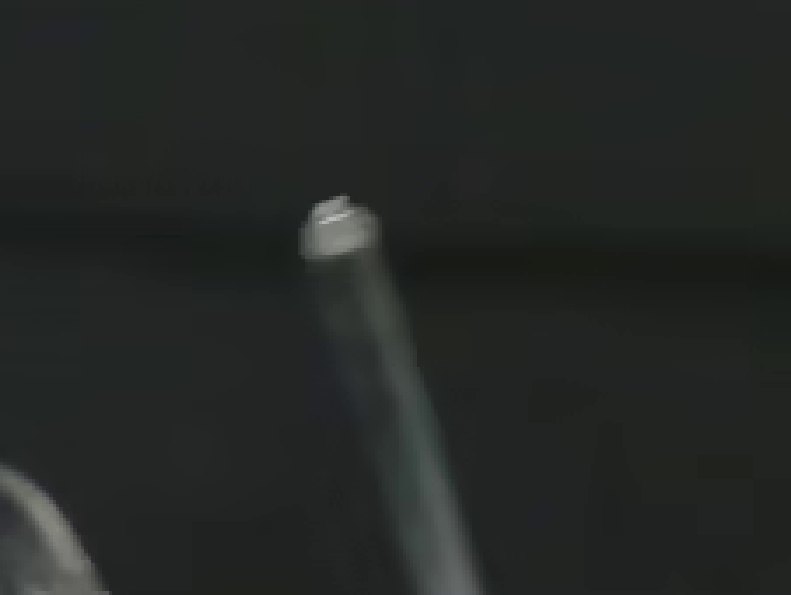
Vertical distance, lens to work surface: 0.433 m
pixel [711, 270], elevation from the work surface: 0.000 m
